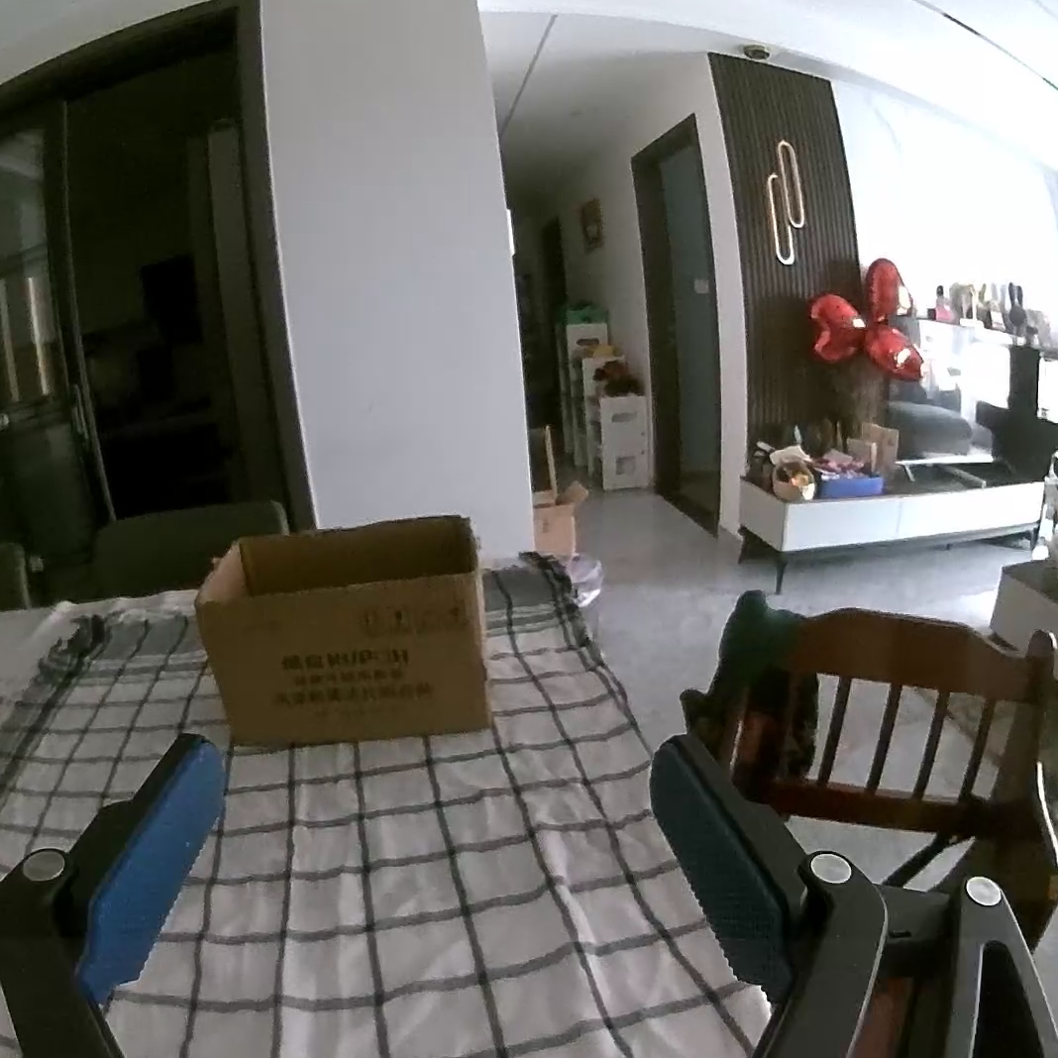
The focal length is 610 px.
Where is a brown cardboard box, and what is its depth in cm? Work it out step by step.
Location: (350, 642)
Edges: (203, 645), (483, 622)
Span in the image = √((483 - 203)² + (645 - 622)²) = 281 px
Physical span ≈ 22.9 cm
Depth = focal length · physical span / span in the image = 610 · 22.9 / 281 = 49.7 cm
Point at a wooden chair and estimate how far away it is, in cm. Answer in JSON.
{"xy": [907, 649], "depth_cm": 44.1}
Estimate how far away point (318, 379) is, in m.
1.51
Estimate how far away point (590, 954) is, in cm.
29.3
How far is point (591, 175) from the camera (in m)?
3.53
